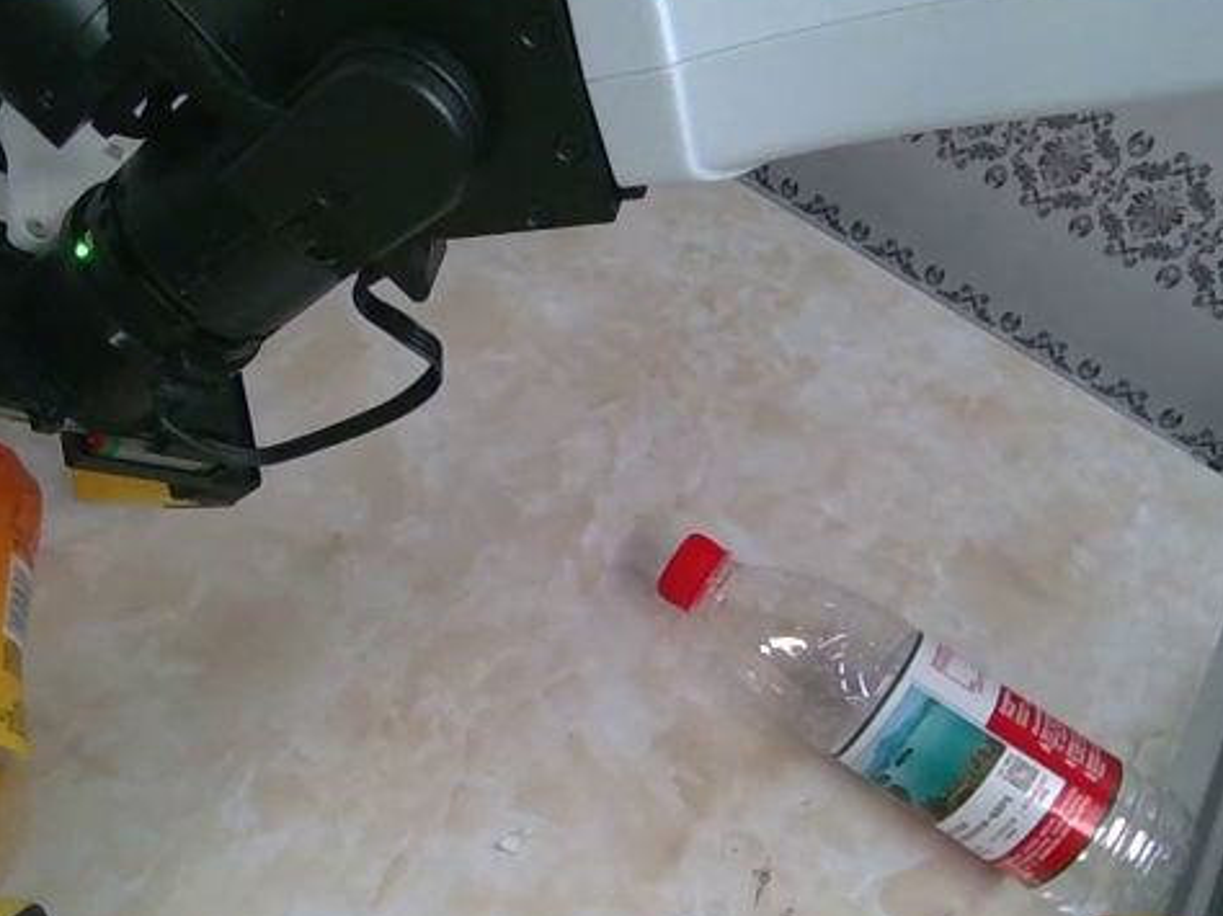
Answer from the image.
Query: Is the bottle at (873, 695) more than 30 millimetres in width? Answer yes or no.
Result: yes
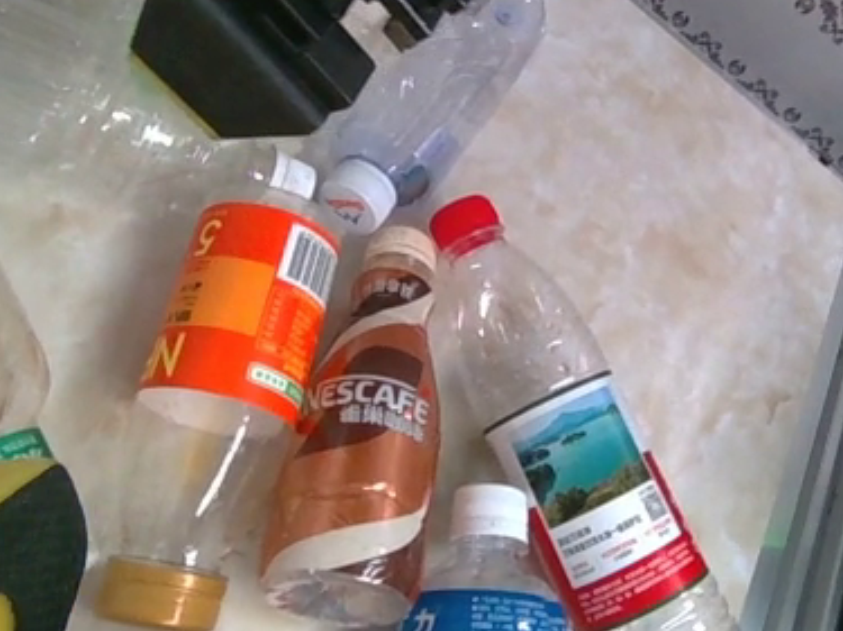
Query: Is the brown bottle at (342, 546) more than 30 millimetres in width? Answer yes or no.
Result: yes
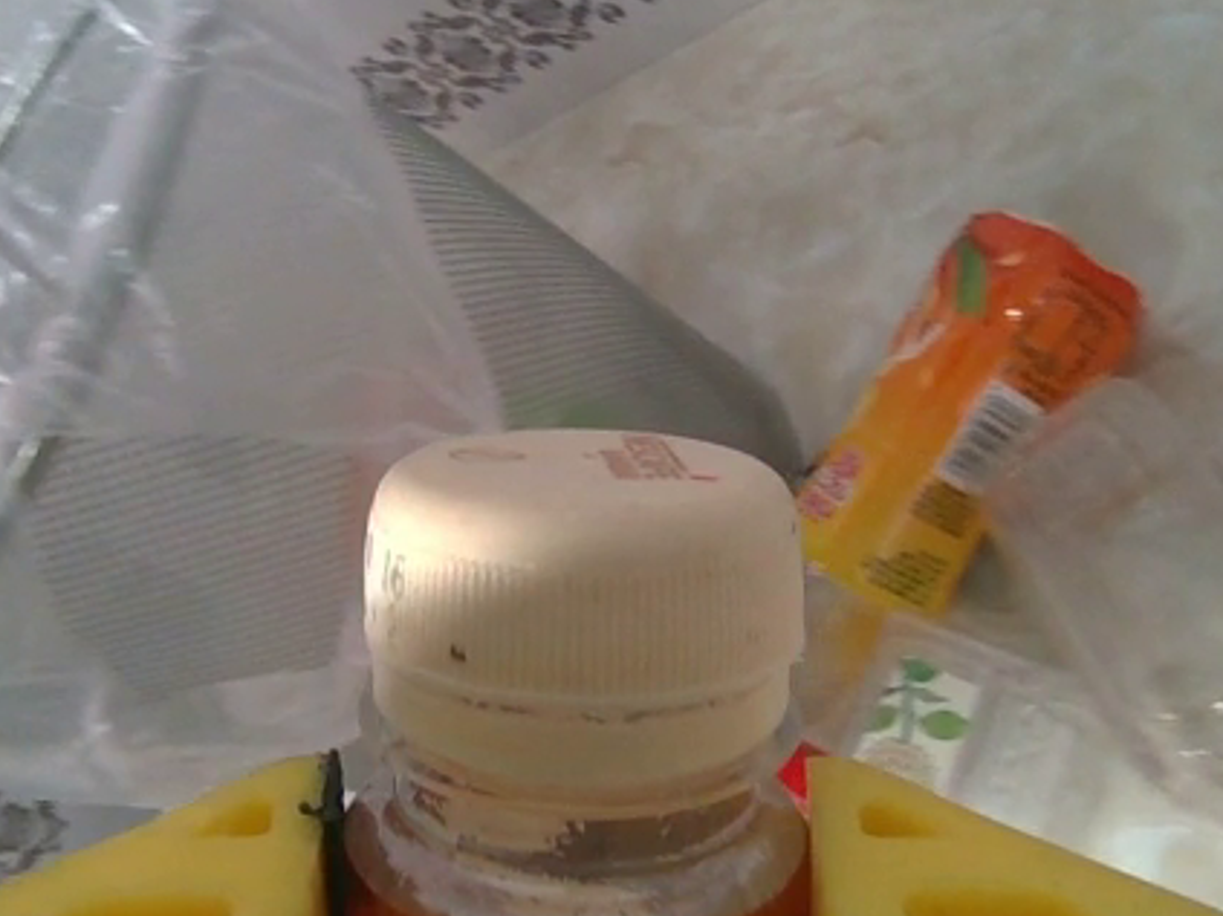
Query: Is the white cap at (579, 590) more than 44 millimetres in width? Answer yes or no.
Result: no
